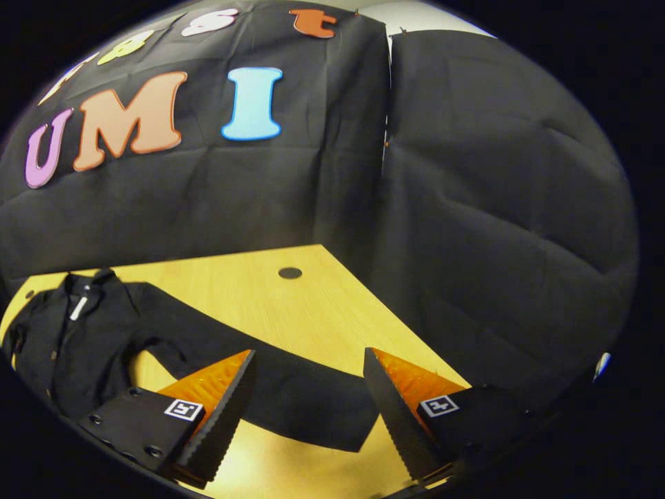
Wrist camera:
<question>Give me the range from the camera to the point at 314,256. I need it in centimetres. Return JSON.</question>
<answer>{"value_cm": 61.2}</answer>
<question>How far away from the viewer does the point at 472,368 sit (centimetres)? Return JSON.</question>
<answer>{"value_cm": 60.3}</answer>
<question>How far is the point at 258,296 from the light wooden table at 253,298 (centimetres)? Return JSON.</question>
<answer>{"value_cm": 1.1}</answer>
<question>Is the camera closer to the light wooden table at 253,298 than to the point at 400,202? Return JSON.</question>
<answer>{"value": true}</answer>
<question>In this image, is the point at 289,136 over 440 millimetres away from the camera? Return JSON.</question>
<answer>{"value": true}</answer>
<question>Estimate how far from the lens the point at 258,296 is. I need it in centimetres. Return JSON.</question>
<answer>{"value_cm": 41.1}</answer>
